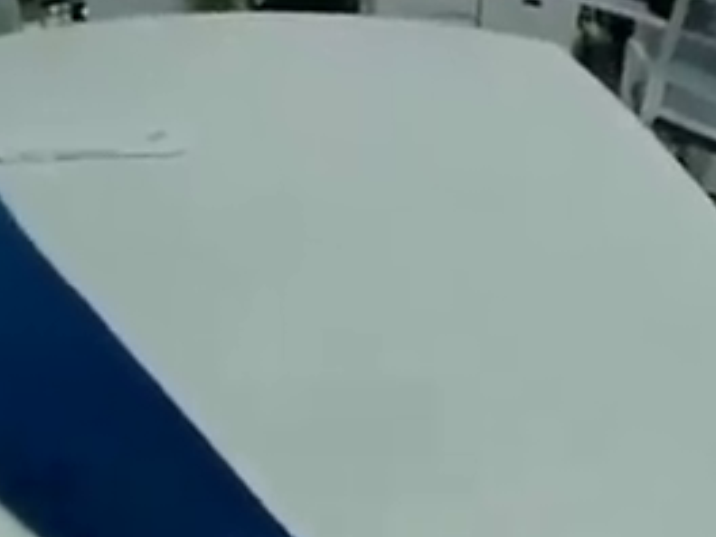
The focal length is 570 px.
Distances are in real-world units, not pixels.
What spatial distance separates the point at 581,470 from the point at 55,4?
315.6cm

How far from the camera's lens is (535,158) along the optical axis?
45.5cm

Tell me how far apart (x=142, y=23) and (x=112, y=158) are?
57.9 cm

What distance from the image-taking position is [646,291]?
31.6 centimetres

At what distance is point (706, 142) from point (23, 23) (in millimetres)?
3108

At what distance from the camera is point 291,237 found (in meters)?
0.33

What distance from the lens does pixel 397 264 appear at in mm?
310

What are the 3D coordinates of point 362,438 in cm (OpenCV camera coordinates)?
(0.2, 6.4, 21.3)

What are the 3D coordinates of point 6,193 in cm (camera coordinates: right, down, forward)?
(-25.1, -6.5, 36.2)

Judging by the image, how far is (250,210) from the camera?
34.7 centimetres

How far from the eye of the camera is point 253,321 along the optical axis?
0.866 feet

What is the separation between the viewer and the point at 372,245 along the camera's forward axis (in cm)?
32.4

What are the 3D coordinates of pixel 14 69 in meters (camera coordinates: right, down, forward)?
(-0.453, -0.298, 0.659)

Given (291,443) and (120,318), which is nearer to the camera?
(291,443)

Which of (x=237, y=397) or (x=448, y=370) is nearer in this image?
(x=237, y=397)

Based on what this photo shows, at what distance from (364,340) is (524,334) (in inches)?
3.13

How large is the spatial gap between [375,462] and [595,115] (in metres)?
0.52

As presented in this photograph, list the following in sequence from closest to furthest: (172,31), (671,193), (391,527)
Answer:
(391,527)
(671,193)
(172,31)

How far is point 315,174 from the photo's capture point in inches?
15.42

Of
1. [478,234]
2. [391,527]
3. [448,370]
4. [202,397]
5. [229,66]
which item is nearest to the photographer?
[391,527]

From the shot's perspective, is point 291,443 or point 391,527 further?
point 291,443

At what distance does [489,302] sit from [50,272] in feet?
0.76

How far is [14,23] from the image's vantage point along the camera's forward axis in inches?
96.30
